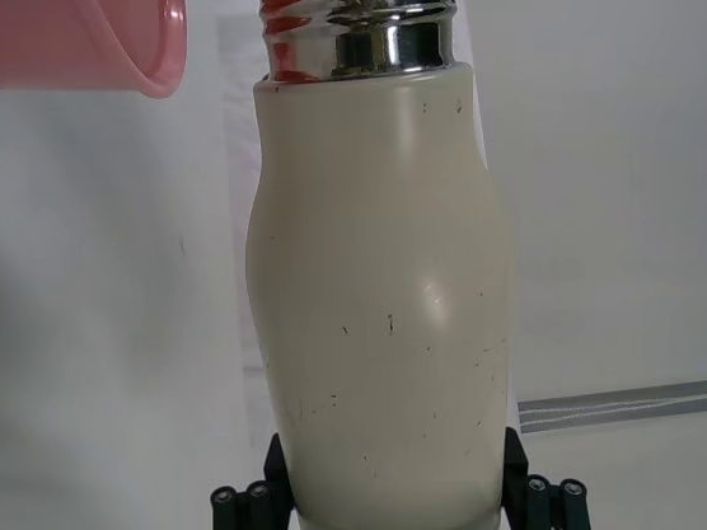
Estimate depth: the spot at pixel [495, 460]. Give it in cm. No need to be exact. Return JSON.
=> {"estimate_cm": 14}
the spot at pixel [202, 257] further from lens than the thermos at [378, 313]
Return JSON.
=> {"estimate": true}
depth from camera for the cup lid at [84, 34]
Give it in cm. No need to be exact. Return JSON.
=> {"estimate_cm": 8}
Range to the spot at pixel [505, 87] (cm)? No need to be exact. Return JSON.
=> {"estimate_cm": 74}
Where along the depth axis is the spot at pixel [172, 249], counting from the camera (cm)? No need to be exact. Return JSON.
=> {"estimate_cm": 36}
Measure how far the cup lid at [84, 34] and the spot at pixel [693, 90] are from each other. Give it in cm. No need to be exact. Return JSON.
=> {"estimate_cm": 87}
